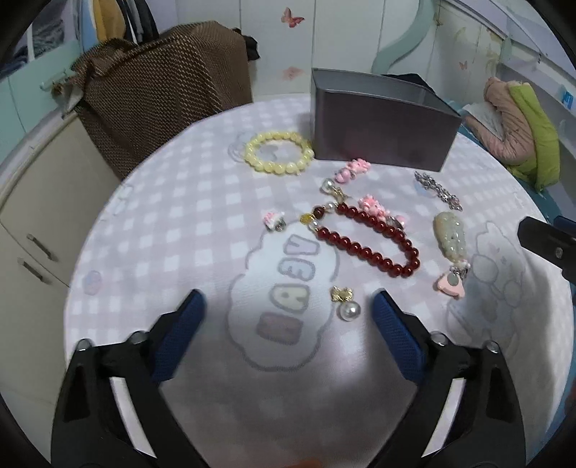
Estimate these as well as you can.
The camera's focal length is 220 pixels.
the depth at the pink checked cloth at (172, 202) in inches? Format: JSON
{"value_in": 6.5}
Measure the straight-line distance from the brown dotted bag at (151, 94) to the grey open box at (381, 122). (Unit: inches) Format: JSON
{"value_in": 23.8}
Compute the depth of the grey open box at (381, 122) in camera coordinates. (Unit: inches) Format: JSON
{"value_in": 6.1}
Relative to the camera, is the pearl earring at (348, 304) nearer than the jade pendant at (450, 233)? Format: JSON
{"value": true}
